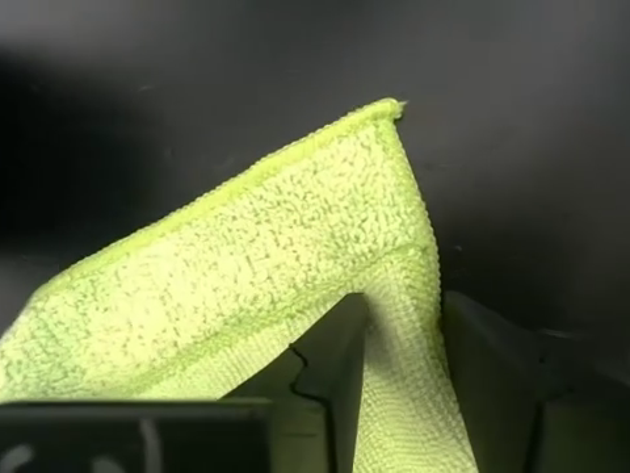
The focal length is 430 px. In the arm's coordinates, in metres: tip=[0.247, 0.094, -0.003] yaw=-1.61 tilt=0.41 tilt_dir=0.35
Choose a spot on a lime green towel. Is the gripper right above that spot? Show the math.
Lime green towel: pixel (397, 283)
Where the gripper would land: (406, 314)
Error right in the picture ≈ -0.002 m
Error up in the picture ≈ 0.008 m
Picture right, in the arm's axes = (cos(yaw), sin(yaw)) = (cos(-1.61), sin(-1.61)) = (-0.039, -0.999)
Picture up, in the arm's axes = (-sin(yaw), cos(yaw)) = (0.999, -0.039)
Move = error right × picture right + error up × picture up = -0.002 × (-0.039, -0.999) + 0.008 × (0.999, -0.039) = (0.008, 0.002) m
New position = tip + move = (0.247, 0.094) + (0.008, 0.002) = (0.255, 0.096) m
Distance to move = √(0.008² + 0.002²) = 0.008 m
Lined up (within 0.02 m)? 0.008 < 0.02, so yes
